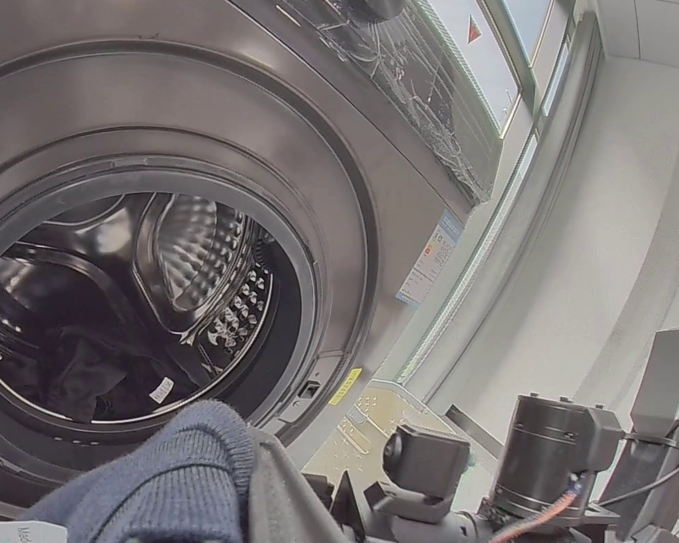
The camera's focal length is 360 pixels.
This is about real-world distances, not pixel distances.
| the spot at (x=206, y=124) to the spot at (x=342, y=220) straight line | 14.7 centimeters |
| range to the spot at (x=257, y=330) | 39.6 centimeters |
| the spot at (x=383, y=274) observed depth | 37.7 centimeters |
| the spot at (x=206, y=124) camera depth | 20.4 centimeters |
